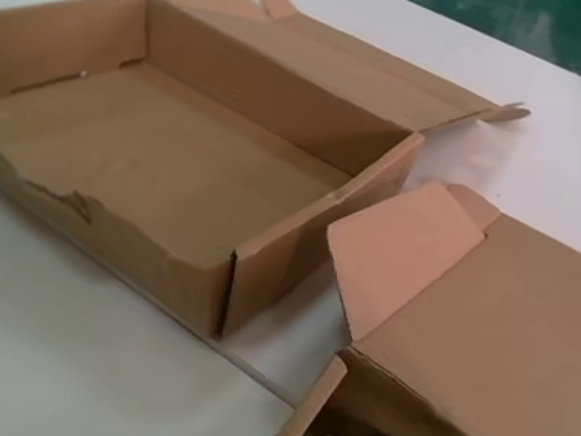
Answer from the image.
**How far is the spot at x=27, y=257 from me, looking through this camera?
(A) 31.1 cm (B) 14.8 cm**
(A)

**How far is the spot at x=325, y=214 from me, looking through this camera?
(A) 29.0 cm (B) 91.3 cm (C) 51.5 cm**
(A)

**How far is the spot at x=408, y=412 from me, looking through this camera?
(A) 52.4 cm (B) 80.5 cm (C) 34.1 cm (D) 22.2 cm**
(D)

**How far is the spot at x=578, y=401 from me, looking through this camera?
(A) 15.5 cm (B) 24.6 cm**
(B)

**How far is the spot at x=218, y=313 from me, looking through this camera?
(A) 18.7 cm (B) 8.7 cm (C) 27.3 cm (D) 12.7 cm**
(C)

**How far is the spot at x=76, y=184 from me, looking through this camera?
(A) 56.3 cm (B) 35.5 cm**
(B)

